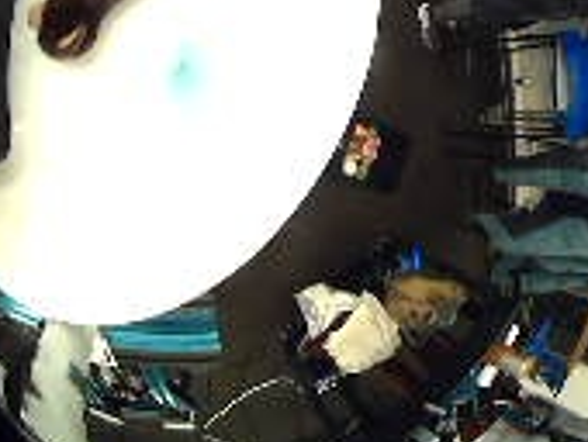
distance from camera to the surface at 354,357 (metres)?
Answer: 1.190m
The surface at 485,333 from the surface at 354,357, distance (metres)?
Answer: 0.619m
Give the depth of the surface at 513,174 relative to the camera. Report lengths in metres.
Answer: 0.876m
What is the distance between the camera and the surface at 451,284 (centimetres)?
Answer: 98.0cm
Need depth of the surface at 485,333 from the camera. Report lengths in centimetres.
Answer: 73.0cm
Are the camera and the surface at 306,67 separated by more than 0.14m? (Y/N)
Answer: Y
